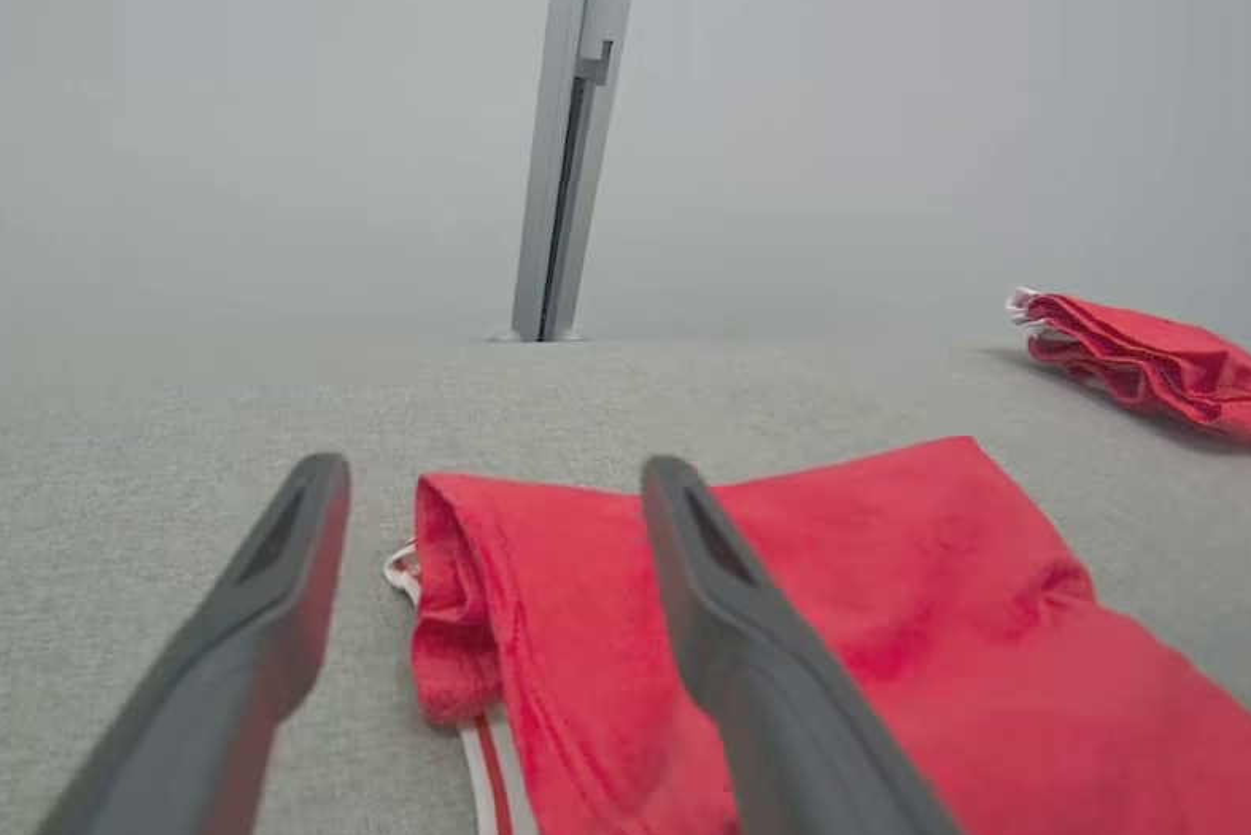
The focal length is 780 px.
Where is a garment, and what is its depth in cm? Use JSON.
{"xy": [935, 673], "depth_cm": 19.6}
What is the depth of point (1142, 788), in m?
0.158
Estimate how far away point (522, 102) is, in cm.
66.2
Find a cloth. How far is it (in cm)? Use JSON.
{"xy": [1204, 377], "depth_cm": 41.0}
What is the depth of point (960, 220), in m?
0.833
